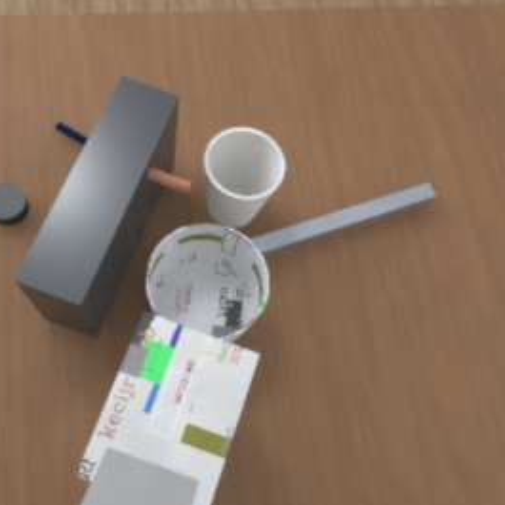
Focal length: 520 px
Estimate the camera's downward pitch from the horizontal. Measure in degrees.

66

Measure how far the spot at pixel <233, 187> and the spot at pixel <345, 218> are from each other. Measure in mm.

122

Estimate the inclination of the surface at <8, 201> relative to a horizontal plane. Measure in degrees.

0

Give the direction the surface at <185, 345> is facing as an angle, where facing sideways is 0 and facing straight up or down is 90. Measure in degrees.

90

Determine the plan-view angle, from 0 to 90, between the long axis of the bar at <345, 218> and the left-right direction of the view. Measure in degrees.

23

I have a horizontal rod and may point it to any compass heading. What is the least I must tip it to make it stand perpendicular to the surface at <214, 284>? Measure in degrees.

90

